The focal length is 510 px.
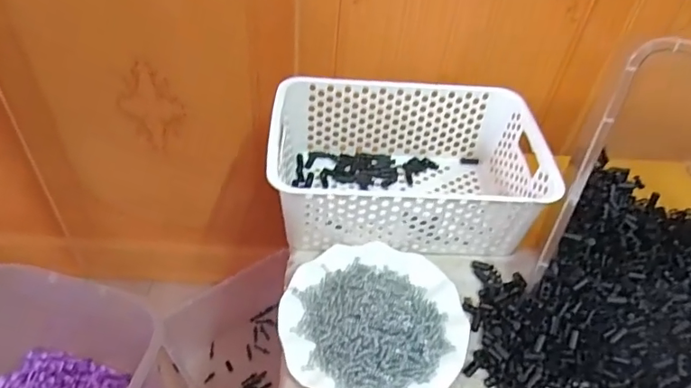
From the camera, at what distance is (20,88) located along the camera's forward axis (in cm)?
77.4

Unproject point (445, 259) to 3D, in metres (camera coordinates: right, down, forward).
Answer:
(0.116, 0.076, 0.589)

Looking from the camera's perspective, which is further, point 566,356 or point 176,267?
point 176,267

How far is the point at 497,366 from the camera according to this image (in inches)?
19.39

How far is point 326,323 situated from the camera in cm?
49.3

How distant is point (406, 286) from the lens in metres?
0.527

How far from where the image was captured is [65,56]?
29.65 inches

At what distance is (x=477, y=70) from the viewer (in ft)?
2.433

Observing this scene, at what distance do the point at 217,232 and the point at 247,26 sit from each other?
0.466 meters

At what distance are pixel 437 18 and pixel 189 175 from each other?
505 millimetres

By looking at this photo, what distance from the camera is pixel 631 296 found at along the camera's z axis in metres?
0.497

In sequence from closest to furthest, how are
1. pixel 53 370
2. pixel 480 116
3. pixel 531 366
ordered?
pixel 531 366
pixel 480 116
pixel 53 370

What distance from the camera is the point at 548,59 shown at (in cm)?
72.0

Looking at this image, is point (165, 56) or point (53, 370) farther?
point (53, 370)

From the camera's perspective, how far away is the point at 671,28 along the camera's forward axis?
0.684 m

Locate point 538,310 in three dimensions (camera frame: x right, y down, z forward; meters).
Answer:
(0.192, 0.116, 0.501)

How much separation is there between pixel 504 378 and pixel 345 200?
229 mm

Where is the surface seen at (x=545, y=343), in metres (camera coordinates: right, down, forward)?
(0.195, 0.146, 0.495)

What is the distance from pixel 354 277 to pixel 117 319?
28.46 inches

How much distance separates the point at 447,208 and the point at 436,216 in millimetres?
14

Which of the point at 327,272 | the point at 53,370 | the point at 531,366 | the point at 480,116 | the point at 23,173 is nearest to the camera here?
the point at 531,366

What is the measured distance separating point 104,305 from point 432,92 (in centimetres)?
80.0

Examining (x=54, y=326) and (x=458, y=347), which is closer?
(x=458, y=347)
